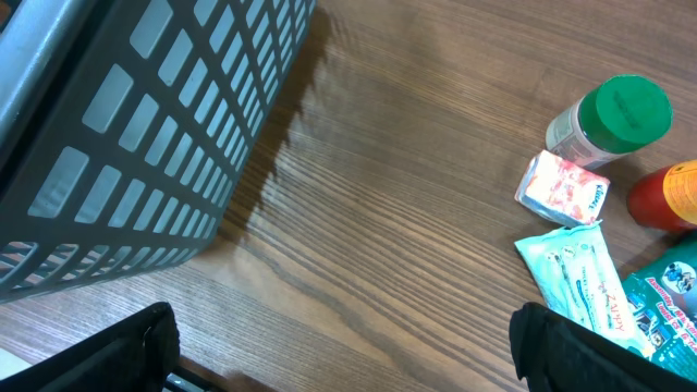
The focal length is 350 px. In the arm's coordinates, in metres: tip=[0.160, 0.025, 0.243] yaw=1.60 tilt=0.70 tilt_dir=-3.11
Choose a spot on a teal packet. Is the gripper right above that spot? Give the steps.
Teal packet: at (659, 286)
Where the gripper would land: (347, 295)
Offset right in the picture: about 0.295 m
Offset up in the picture: about 0.010 m
Picture right, in the arm's axes = (cos(yaw), sin(yaw)) = (cos(1.60), sin(1.60)) = (-0.029, 1.000)
Picture up, in the arm's axes = (-sin(yaw), cos(yaw)) = (-1.000, -0.029)
Move = offset right * picture right + offset up * picture up = 0.295 * (-0.029, 1.000) + 0.010 * (-1.000, -0.029) = (-0.019, 0.295) m
Target = tip + move = (0.160, 0.025) + (-0.019, 0.295) = (0.141, 0.320) m
Distance to move = sqrt((-0.019)^2 + 0.295^2) = 0.296 m
Lined up (within 0.02 m)? 0.296 >= 0.02, so no
